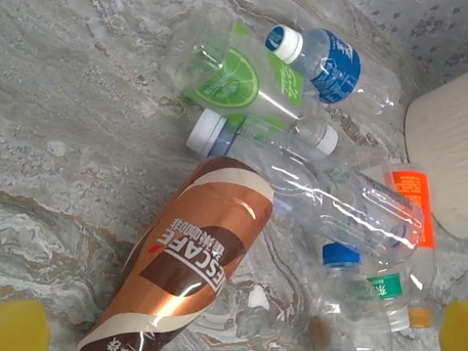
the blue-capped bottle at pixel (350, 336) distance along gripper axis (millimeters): 149
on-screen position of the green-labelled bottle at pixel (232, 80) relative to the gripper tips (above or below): above
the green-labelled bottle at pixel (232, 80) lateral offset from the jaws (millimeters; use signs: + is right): -7
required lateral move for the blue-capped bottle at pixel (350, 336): right
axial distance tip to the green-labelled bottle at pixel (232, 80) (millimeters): 212
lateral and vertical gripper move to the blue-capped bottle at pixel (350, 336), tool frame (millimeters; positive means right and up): (81, -167)
